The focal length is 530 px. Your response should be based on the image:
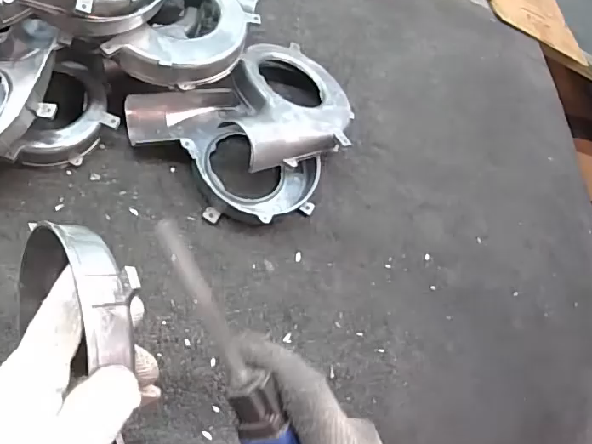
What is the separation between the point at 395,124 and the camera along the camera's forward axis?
68.0 cm

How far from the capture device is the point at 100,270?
0.864 ft

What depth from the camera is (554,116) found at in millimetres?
863

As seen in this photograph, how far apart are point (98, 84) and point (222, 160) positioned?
0.155 metres

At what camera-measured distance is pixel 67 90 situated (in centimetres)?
50.5

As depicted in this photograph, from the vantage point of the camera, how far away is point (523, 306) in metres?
0.646

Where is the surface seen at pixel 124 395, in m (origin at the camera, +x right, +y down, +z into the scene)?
(-0.082, 0.088, 0.243)

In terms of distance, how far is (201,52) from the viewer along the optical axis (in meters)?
0.480

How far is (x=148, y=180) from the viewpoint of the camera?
0.506 metres

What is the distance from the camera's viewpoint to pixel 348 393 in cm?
50.4

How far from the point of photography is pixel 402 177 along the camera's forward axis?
0.647 meters

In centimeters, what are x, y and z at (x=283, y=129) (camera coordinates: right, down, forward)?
(-1.1, -9.0, 51.3)

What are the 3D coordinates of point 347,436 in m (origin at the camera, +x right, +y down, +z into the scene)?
(0.033, 0.111, 0.263)
